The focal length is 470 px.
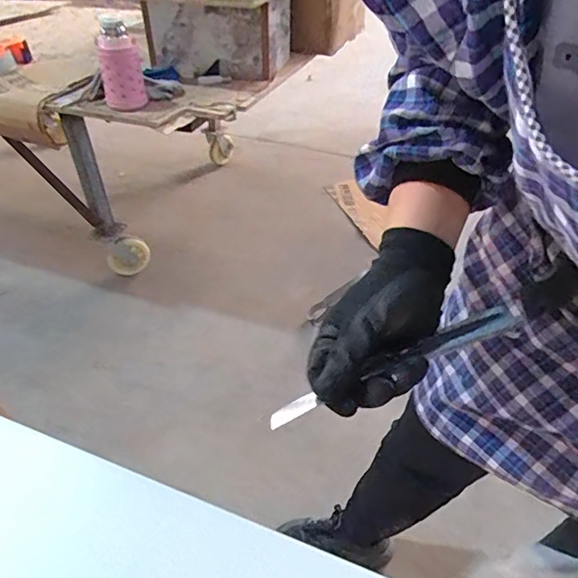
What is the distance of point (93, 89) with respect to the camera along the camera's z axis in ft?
3.669

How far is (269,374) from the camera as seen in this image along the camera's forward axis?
126.9 cm

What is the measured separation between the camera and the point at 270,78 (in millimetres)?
1208

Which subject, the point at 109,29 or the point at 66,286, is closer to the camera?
the point at 109,29

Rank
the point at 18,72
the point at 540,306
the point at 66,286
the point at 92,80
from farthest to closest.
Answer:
the point at 66,286
the point at 18,72
the point at 92,80
the point at 540,306

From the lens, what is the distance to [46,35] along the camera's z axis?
4.976 feet

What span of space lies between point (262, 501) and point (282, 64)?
3.626 ft

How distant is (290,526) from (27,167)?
7.636 feet

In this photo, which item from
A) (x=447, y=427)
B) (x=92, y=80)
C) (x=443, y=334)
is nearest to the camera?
(x=443, y=334)

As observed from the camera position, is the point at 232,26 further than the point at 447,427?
Yes

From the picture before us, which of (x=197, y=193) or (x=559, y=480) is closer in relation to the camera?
(x=559, y=480)

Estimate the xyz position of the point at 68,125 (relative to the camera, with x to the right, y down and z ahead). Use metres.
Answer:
(-0.513, -0.380, 1.105)

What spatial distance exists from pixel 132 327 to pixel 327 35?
1.033 meters

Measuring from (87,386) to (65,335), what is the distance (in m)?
0.235

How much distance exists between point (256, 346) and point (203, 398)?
234mm

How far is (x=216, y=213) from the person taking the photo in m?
2.138

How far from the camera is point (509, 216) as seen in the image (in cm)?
44.2

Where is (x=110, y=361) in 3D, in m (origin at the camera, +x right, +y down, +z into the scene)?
(-0.495, 0.200, 1.317)

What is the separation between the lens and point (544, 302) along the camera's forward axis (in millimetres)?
420

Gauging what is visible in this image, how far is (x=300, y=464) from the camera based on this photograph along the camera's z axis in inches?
45.32

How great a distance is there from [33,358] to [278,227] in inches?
48.50

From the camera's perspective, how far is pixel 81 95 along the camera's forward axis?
3.727ft

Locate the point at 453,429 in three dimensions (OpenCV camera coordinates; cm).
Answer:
(19.3, 16.5, 55.6)
